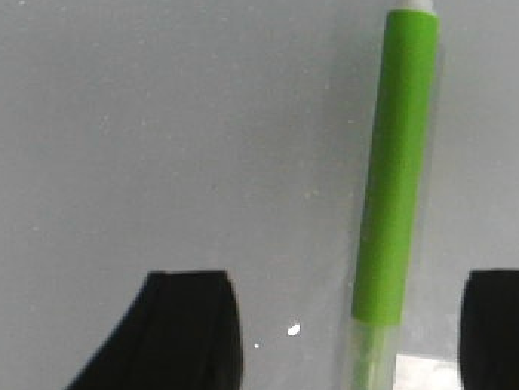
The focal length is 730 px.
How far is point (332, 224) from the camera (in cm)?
22.5
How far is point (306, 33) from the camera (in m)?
0.226
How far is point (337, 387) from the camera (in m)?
0.223
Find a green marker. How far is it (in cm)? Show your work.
Location: (411, 37)
Edge pixels: (362, 218), (412, 224)
Size in the image = √((412 - 362)² + (224 - 218)²) = 50 px
True size ≈ 1.5 cm
Depth = focal length · true size / size in the image = 730 · 1.5 / 50 = 21.9 cm
